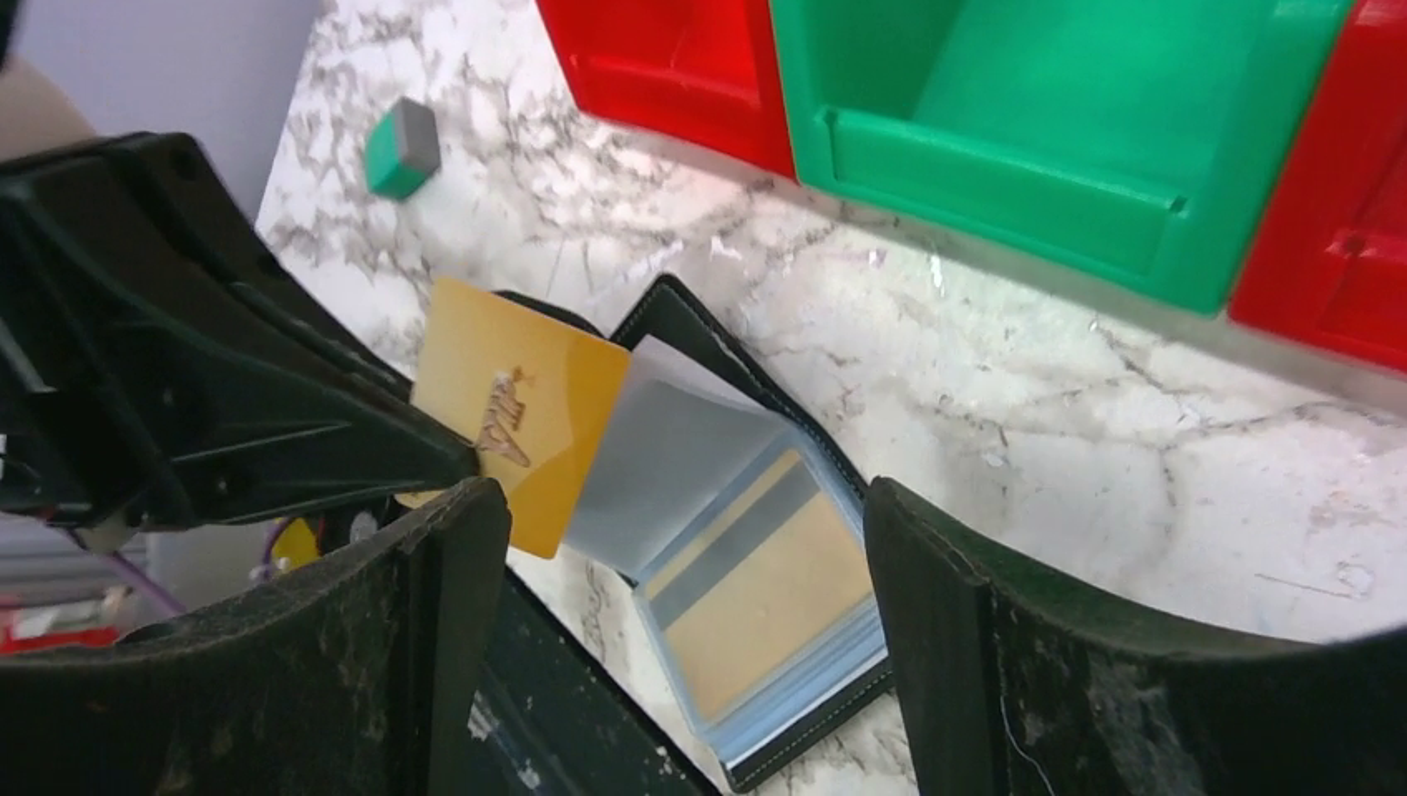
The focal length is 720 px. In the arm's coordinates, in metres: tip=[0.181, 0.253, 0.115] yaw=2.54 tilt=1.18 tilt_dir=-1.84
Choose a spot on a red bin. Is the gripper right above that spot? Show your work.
Red bin: at (666, 92)
Spot straight below the gripper: (892, 508)
Offset right in the image ~ -0.053 m
Offset up in the image ~ 0.144 m
Image right, in the arm's axes = (cos(yaw), sin(yaw)) = (cos(2.54), sin(2.54)) = (-0.824, 0.566)
Image up, in the arm's axes = (-sin(yaw), cos(yaw)) = (-0.566, -0.824)
Move = offset right * image right + offset up * image up = -0.053 * (-0.824, 0.566) + 0.144 * (-0.566, -0.824) = (-0.038, -0.149) m
Target = tip + move = (0.181, 0.253) + (-0.038, -0.149) = (0.143, 0.104) m
Distance to move = sqrt((-0.038)**2 + (-0.149)**2) = 0.154 m
Lined up (within 0.02 m)? 0.154 >= 0.02, so no
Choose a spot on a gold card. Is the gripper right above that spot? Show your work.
Gold card: at (520, 377)
Spot straight below the gripper: (892, 508)
Offset right in the image ~ -0.056 m
Offset up in the image ~ 0.033 m
Image right, in the arm's axes = (cos(yaw), sin(yaw)) = (cos(2.54), sin(2.54)) = (-0.824, 0.566)
Image up, in the arm's axes = (-sin(yaw), cos(yaw)) = (-0.566, -0.824)
Move = offset right * image right + offset up * image up = -0.056 * (-0.824, 0.566) + 0.033 * (-0.566, -0.824) = (0.027, -0.059) m
Target = tip + move = (0.181, 0.253) + (0.027, -0.059) = (0.208, 0.194) m
Distance to move = sqrt(0.027**2 + (-0.059)**2) = 0.065 m
Lined up (within 0.02 m)? 0.065 >= 0.02, so no
